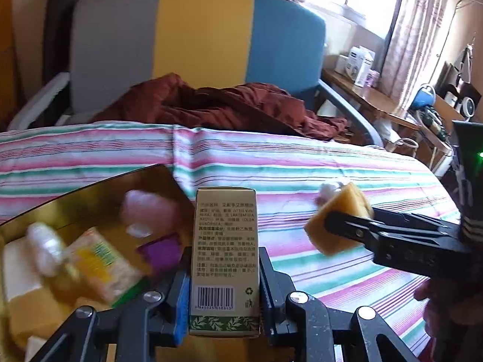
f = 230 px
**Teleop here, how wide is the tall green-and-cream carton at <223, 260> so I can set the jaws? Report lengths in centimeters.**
About 2.9 cm

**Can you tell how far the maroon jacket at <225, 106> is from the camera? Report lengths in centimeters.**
About 55.5 cm

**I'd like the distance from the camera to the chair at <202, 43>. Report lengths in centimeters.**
About 76.3 cm

